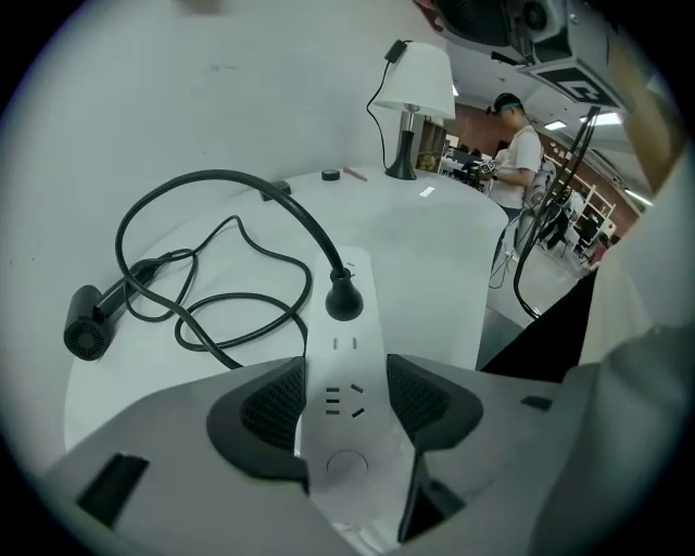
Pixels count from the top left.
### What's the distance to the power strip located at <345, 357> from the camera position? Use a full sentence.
The distance from the camera to the power strip located at <345, 357> is 0.097 m.

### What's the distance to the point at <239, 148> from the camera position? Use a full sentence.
The distance from the camera to the point at <239, 148> is 0.275 m.

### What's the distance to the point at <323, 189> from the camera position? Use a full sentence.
The distance from the camera to the point at <323, 189> is 0.327 m.

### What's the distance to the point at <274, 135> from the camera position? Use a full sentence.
The distance from the camera to the point at <274, 135> is 0.320 m.

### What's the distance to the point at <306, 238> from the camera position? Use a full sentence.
The distance from the camera to the point at <306, 238> is 0.215 m.

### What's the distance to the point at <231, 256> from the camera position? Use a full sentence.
The distance from the camera to the point at <231, 256> is 0.190 m.

